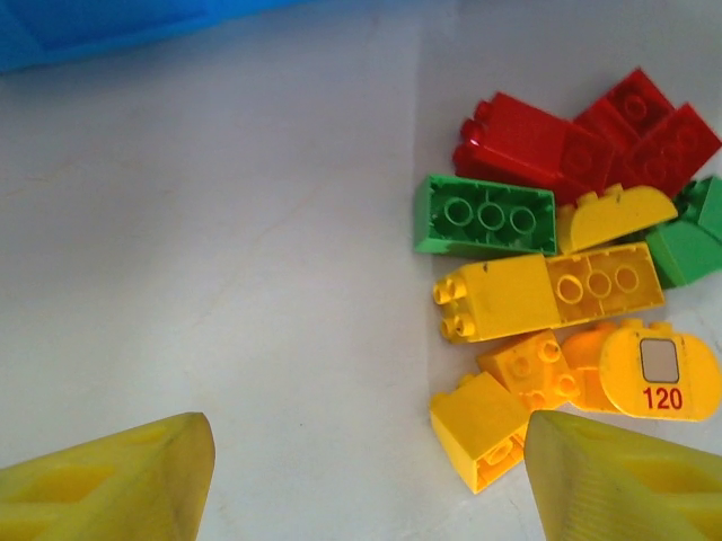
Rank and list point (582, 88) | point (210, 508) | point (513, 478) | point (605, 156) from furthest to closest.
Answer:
point (582, 88), point (605, 156), point (513, 478), point (210, 508)

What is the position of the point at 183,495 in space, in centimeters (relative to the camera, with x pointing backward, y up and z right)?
(-8.1, -4.2, -3.3)

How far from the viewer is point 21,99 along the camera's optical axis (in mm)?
192

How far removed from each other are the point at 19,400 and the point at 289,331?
4.15 inches

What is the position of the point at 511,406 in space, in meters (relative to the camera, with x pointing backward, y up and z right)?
(-0.184, -0.057, 0.062)

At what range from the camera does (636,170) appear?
22.6cm

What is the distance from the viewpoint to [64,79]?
19.8cm

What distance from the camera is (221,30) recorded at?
21.9cm

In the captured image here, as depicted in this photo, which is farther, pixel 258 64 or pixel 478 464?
pixel 258 64

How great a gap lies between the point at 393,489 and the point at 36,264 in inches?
6.92

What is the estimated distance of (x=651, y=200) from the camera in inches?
8.33

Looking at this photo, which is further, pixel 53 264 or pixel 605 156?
pixel 605 156

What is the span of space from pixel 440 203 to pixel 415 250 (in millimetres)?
25

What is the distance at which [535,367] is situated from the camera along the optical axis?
0.635 ft

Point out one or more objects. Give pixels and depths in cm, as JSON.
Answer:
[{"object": "small yellow brick", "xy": [486, 428], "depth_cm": 17.7}, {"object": "green brick", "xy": [486, 214], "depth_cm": 21.0}]

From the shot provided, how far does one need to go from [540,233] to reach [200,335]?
0.161m

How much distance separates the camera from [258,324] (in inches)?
7.58

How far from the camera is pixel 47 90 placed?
0.195m
